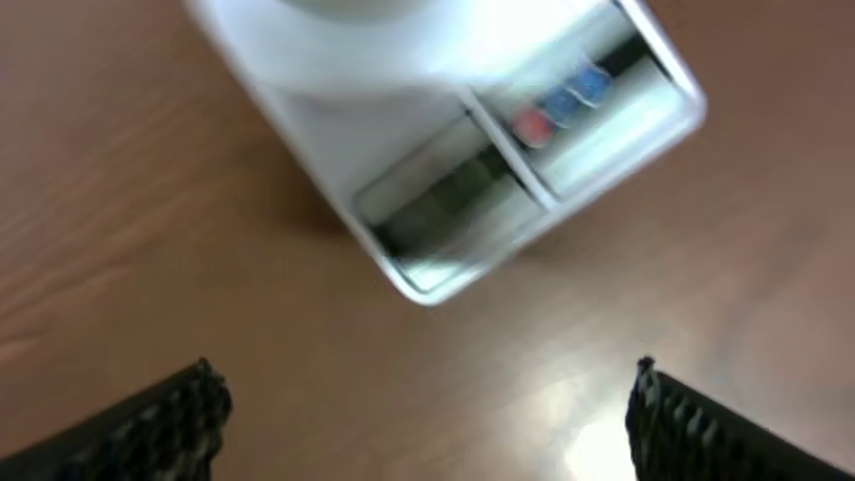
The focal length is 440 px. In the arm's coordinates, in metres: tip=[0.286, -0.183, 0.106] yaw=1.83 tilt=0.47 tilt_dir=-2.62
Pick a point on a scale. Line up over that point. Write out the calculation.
Scale: at (464, 127)
Where the gripper would land: (460, 310)
Offset right in the picture ≈ 0.002 m
Offset up in the picture ≈ 0.082 m
Picture right, in the arm's axes = (cos(yaw), sin(yaw)) = (cos(1.83), sin(1.83)) = (-0.256, 0.967)
Picture up, in the arm's axes = (-sin(yaw), cos(yaw)) = (-0.967, -0.256)
Move = offset right × picture right + offset up × picture up = 0.002 × (-0.256, 0.967) + 0.082 × (-0.967, -0.256) = (-0.080, -0.019) m
Target = tip + move = (0.286, -0.183) + (-0.080, -0.019) = (0.206, -0.202) m
Length of the move = √((-0.080)² + (-0.019)²) = 0.082 m
Lined up before the move (within 0.02 m)? 0.082 ≥ 0.02, so no
